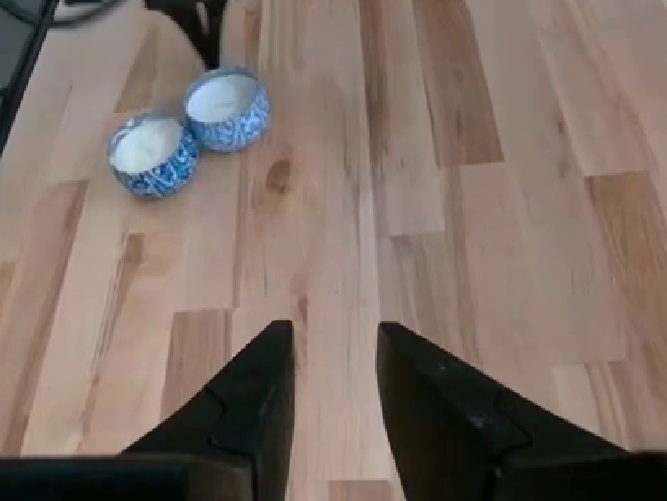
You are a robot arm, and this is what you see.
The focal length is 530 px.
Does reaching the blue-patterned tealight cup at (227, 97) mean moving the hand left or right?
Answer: left
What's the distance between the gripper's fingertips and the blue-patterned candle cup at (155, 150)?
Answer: approx. 300 millimeters
